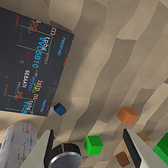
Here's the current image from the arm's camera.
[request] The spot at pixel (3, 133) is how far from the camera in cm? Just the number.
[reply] 28.1
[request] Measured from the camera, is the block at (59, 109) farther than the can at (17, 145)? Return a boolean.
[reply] True
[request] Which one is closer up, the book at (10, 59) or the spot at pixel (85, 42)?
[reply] book at (10, 59)
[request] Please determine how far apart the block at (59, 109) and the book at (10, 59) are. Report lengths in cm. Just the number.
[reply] 13.6
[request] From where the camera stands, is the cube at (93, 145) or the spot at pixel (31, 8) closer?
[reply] spot at pixel (31, 8)
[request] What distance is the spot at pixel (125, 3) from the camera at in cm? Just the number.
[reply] 22.9
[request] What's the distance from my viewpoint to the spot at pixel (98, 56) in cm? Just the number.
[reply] 26.0
